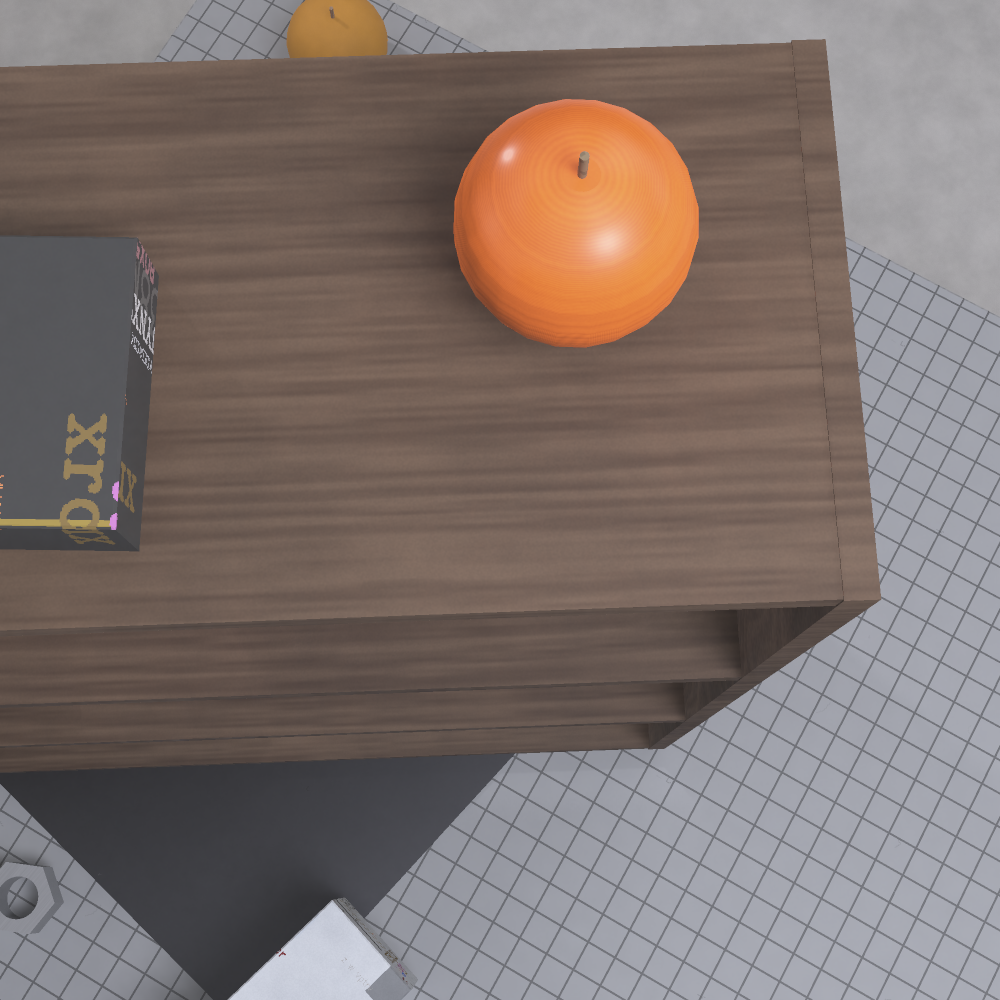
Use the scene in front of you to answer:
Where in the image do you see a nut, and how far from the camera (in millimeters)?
[45, 897], 888 millimeters

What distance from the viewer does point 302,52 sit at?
0.987 meters

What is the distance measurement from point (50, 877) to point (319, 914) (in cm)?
18.2

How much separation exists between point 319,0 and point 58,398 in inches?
25.96

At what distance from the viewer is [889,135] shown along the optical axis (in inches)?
74.37

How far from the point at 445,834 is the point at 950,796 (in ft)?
1.016

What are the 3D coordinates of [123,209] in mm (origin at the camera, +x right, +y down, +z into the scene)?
(-110, -85, 443)

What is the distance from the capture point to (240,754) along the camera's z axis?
3.014ft

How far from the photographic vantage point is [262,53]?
3.419ft

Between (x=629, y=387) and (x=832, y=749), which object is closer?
(x=629, y=387)

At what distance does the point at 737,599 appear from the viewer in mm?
417

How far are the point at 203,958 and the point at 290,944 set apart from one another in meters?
0.100

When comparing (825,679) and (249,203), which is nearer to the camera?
(249,203)

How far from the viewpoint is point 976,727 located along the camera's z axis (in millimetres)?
936

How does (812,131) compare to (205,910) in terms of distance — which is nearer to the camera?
(812,131)

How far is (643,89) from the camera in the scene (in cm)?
45.3

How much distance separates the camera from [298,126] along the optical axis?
1.476ft

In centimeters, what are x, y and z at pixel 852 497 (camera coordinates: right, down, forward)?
(9.9, -0.1, 42.3)
